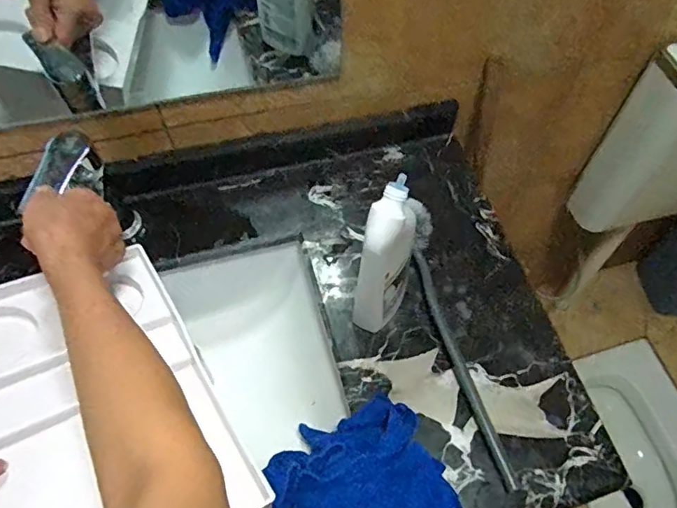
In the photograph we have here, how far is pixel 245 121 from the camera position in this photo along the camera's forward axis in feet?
2.26

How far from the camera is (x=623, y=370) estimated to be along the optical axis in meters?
1.40

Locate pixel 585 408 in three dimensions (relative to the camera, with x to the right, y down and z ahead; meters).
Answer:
(0.286, 0.178, 0.574)

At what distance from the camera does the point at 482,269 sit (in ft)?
2.19

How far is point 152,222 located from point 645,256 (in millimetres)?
1356

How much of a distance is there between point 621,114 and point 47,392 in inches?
35.93

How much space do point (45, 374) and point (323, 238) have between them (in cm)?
34.0

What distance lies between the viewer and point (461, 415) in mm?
577

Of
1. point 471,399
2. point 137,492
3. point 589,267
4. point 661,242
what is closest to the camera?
point 137,492

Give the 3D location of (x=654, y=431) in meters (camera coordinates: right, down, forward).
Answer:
(0.858, 0.481, 1.333)

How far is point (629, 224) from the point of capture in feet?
3.64

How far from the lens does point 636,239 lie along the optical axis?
4.700ft

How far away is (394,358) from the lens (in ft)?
2.00

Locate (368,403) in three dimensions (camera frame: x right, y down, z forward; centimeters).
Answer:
(3.5, 16.6, 57.6)

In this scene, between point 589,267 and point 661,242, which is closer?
point 589,267

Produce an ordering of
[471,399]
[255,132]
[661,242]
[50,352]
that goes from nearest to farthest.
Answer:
[50,352], [471,399], [255,132], [661,242]

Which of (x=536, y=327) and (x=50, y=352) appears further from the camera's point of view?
(x=536, y=327)

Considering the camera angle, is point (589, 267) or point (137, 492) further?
point (589, 267)

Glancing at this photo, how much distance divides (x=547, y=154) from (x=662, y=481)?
992mm

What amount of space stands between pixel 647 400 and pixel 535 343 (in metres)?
1.00

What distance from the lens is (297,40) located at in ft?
2.74

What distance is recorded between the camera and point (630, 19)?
699 millimetres

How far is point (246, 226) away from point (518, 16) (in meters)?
0.45
